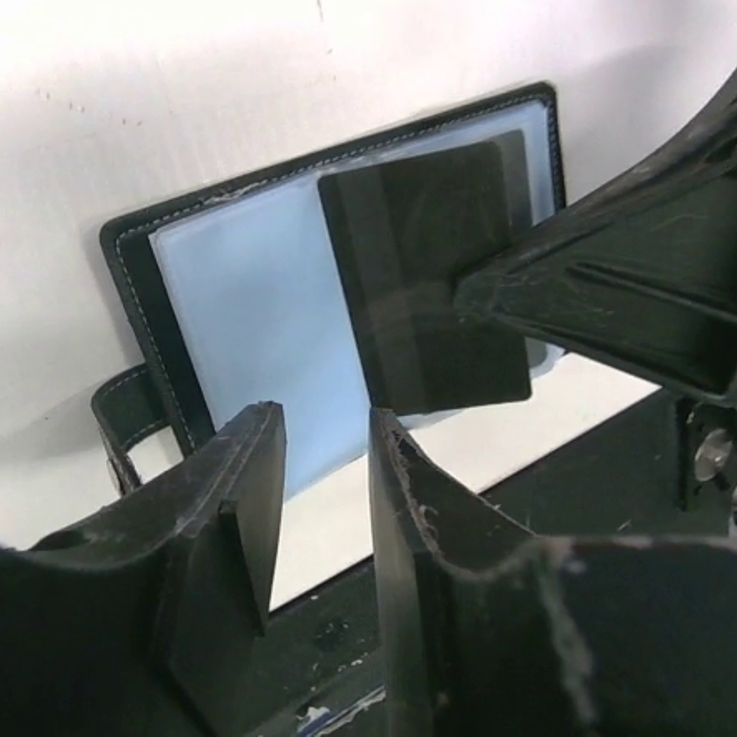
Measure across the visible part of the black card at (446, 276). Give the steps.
Physical size ≈ 8.2 cm
Edge pixels: (419, 156), (475, 404)
Size in the image = √((475 − 419)² + (404 − 156)²) = 254 px
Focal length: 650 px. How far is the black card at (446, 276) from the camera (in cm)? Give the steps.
Distance from the camera = focal length × physical size ÷ size in the image = 650 × 8.2 ÷ 254 = 21.0 cm
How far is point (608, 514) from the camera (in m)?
0.320
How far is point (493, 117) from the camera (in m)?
0.210
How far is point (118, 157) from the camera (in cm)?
16.7
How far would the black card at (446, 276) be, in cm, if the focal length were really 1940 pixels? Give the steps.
Distance from the camera = focal length × physical size ÷ size in the image = 1940 × 8.2 ÷ 254 = 62.6 cm
